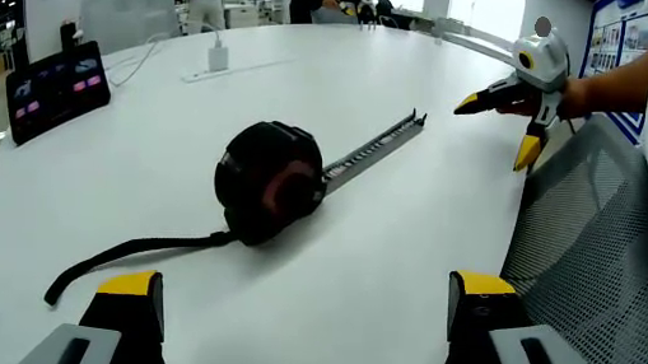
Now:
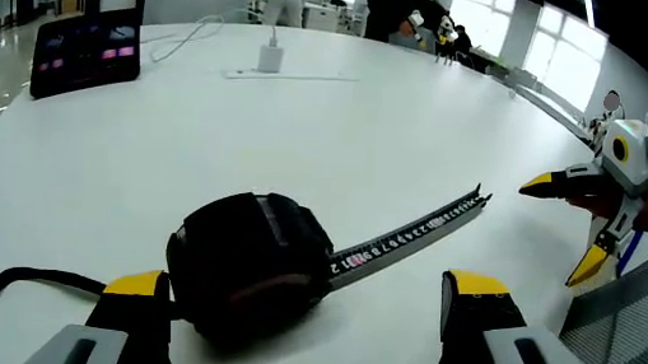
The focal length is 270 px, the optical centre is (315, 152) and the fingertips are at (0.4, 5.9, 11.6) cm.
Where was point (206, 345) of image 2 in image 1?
[252, 255]
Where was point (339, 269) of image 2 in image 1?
[326, 179]
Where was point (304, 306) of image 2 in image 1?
[312, 201]
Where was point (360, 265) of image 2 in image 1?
[340, 174]
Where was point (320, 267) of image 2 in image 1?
[317, 165]
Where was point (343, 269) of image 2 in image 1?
[329, 179]
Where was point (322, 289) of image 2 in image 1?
[321, 186]
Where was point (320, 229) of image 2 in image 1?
[309, 135]
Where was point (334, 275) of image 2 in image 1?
[325, 182]
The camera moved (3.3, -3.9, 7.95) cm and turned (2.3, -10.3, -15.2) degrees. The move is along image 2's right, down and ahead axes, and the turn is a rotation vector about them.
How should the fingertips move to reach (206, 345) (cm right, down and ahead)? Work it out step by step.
In image 1: (252, 255)
Lens distortion: too large to triangulate
Depth ≈ 12.2 cm
Right of the camera ≈ -6.6 cm
Down from the camera ≈ 11.7 cm
Offset = (right, down, depth) − fingertips = (-6.6, 11.7, 12.2) − (0.4, 5.9, 11.6) = (-7.0, 5.8, 0.6) cm
Would the fingertips close on that exact spot? no
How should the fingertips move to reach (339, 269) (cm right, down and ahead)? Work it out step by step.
In image 1: (326, 179)
Lens distortion: too large to triangulate
Depth ≈ 18.3 cm
Right of the camera ≈ 1.7 cm
Down from the camera ≈ 8.5 cm
Offset = (right, down, depth) − fingertips = (1.7, 8.5, 18.3) − (0.4, 5.9, 11.6) = (1.3, 2.6, 6.7) cm
Would the fingertips close on that exact spot? no
